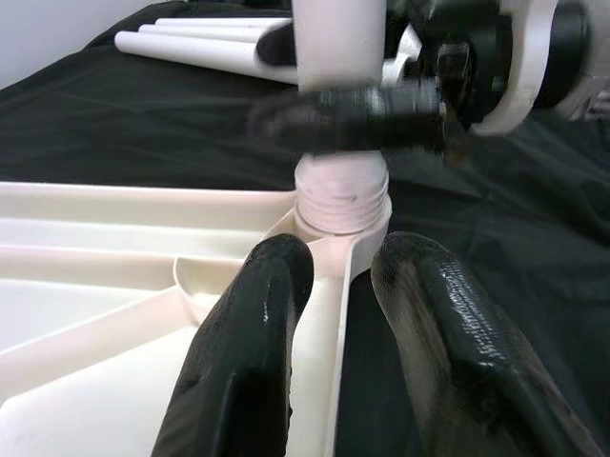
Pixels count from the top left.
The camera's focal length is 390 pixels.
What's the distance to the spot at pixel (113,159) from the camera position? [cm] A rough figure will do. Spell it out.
thirty-five centimetres
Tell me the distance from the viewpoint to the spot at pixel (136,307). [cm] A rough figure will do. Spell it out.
twenty-one centimetres
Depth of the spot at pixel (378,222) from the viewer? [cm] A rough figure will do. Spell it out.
twenty-two centimetres
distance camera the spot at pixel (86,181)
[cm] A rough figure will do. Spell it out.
thirty-two centimetres
